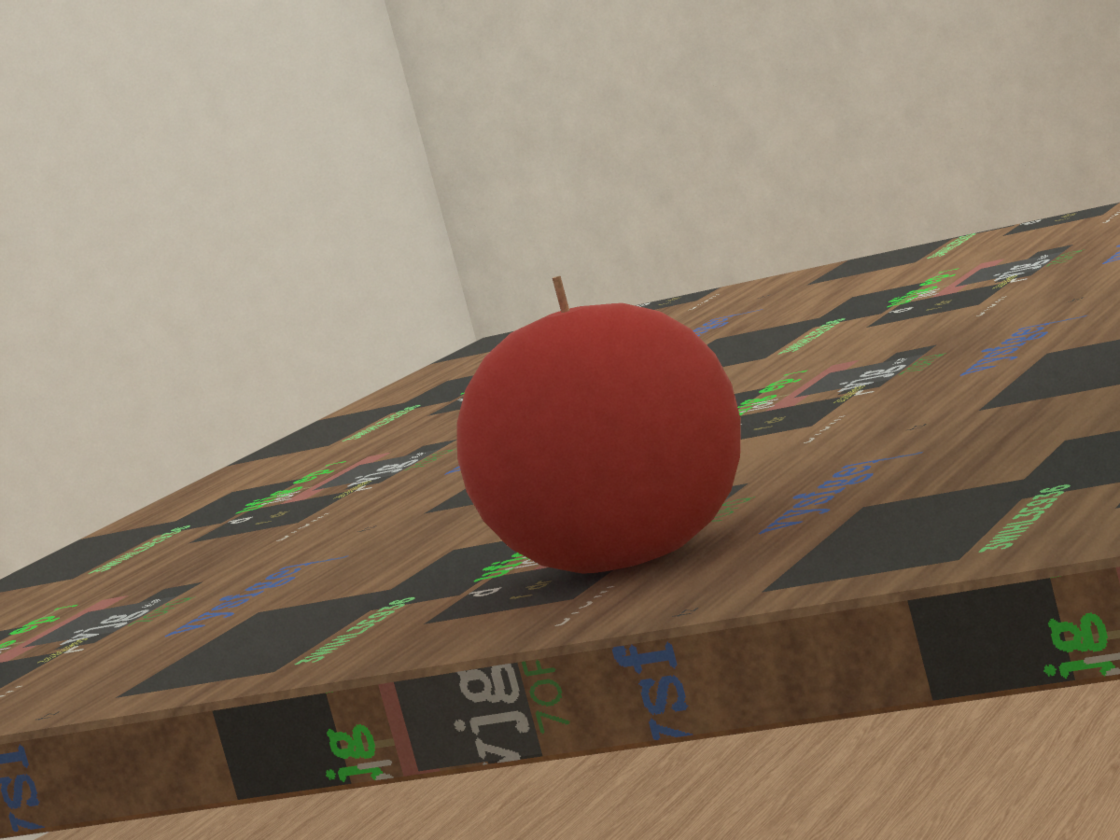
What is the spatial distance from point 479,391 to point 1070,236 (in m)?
0.556

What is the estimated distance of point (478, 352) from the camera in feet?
4.984

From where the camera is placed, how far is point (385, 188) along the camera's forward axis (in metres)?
4.727

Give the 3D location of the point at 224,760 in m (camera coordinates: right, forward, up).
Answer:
(-0.092, 0.847, -0.093)

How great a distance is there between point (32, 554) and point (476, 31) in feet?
3.613

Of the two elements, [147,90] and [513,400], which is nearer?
[513,400]

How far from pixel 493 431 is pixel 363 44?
3.925 m

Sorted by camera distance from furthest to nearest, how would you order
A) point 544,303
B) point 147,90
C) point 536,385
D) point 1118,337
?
1. point 544,303
2. point 147,90
3. point 1118,337
4. point 536,385

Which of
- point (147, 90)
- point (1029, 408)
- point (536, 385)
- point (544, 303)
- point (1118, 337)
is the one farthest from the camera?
point (544, 303)

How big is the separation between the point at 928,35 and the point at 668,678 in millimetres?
3472

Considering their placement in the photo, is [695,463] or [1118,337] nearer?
[695,463]

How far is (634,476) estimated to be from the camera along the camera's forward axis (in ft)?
2.761

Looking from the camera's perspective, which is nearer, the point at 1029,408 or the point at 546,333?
the point at 546,333

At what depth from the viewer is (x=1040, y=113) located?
4101mm

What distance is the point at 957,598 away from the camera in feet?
2.461

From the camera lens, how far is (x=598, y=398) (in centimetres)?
84.1

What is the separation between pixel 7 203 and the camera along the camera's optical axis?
417.1 centimetres

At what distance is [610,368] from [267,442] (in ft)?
12.030

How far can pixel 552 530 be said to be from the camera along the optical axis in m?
0.851

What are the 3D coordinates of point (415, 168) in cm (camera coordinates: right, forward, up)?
(-22.4, 478.1, 39.0)

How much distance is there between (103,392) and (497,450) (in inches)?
136.46

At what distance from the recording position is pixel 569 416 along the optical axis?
840 millimetres

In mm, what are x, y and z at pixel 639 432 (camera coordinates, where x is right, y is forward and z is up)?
(22, 840, -3)
